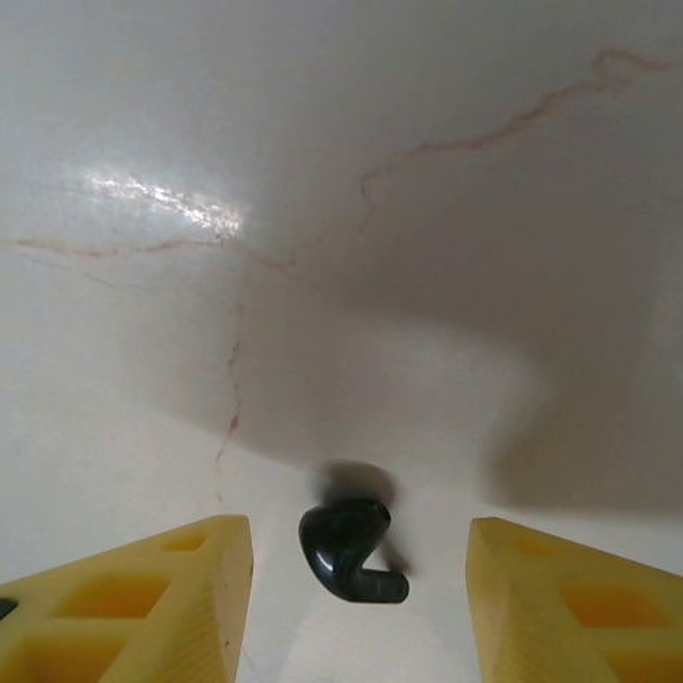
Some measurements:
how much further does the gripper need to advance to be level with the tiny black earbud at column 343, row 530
The tiny black earbud at column 343, row 530: 0.2 inches.
